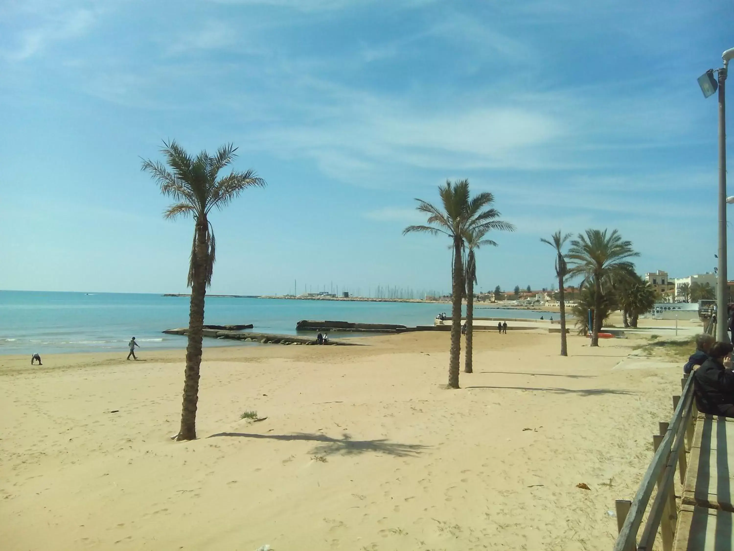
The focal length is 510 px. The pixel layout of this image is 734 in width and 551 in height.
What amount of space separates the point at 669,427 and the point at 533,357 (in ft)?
79.1

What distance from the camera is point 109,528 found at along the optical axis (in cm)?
651

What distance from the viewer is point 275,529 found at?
610 centimetres

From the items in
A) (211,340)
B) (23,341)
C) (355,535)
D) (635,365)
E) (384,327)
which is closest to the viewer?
(355,535)

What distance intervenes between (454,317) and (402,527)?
10507mm

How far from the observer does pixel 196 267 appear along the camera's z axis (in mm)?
10742

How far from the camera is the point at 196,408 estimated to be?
10828mm

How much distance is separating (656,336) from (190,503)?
35.5m

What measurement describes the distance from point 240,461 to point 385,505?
3.28 metres

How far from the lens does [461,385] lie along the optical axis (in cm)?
1692

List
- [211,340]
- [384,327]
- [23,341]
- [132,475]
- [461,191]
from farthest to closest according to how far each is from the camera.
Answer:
[384,327]
[211,340]
[23,341]
[461,191]
[132,475]

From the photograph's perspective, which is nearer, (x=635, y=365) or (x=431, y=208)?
(x=431, y=208)

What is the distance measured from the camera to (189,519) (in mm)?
6562

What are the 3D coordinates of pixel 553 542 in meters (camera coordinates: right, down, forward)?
(1.91, 2.74, 5.26)

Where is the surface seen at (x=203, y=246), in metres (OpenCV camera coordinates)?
(-3.41, -0.60, 10.68)

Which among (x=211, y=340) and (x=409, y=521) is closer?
(x=409, y=521)

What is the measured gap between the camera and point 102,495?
299 inches

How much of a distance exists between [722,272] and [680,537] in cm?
698

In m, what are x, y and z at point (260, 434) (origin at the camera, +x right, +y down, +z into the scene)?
(-2.19, 3.25, 10.52)

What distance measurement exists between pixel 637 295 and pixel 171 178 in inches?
2015

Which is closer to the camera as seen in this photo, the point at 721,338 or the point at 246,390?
the point at 721,338

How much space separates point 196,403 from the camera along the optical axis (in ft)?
39.0

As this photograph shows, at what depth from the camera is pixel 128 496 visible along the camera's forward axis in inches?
295
